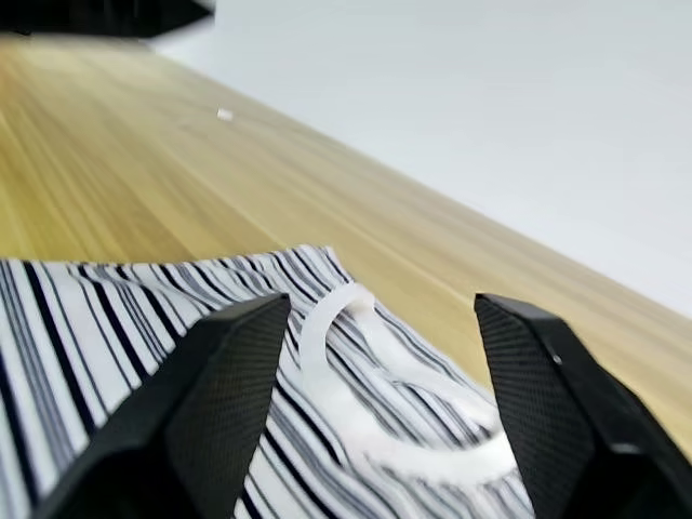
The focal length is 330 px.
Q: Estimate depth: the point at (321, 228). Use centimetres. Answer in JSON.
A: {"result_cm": 35.0}
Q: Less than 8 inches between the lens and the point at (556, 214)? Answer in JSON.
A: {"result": false}
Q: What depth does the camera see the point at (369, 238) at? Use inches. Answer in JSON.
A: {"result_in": 14.3}
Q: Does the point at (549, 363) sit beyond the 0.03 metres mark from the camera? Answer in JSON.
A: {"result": true}
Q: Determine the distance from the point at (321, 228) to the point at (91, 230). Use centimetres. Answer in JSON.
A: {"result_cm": 19.4}
